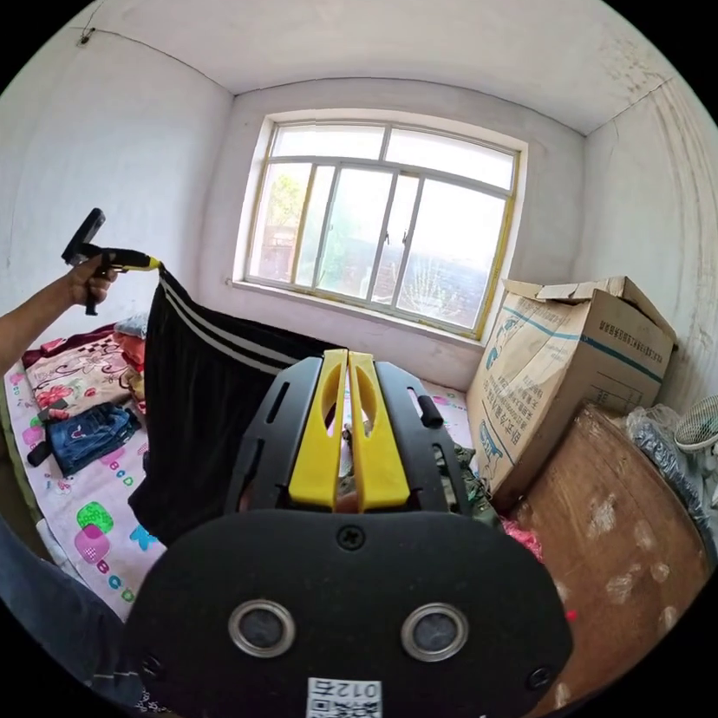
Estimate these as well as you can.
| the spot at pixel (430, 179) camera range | 2.0 m |
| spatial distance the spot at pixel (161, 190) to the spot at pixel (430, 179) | 2.8 m |
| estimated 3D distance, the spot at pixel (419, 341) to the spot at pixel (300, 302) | 1.4 m |
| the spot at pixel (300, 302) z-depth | 2.6 m |
